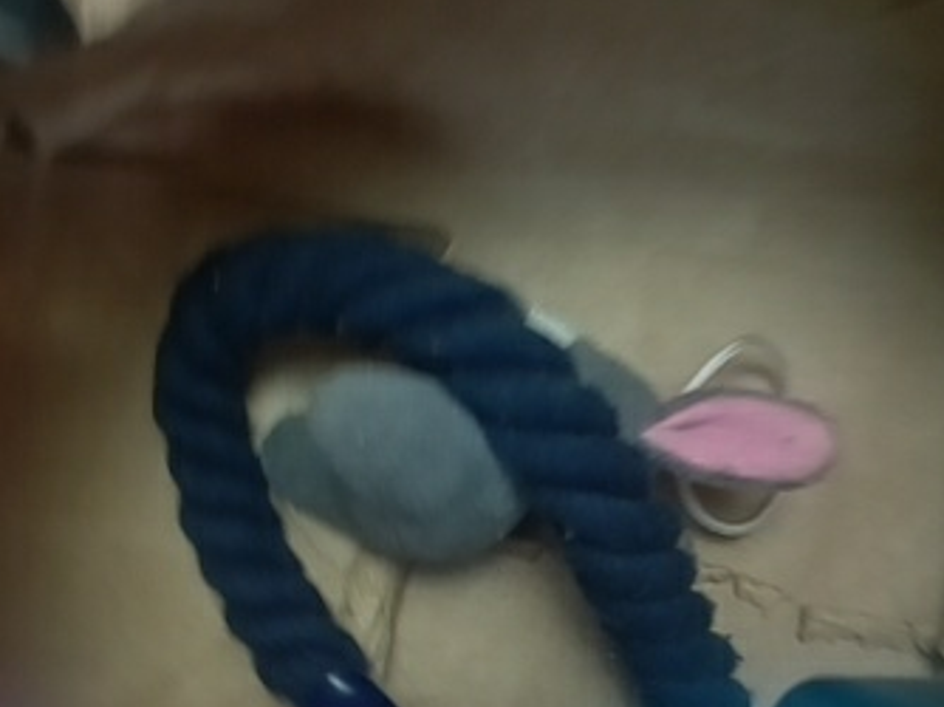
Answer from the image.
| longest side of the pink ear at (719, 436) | 28 millimeters |
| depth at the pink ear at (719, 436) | 140 millimeters |
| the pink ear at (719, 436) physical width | 13 millimeters |
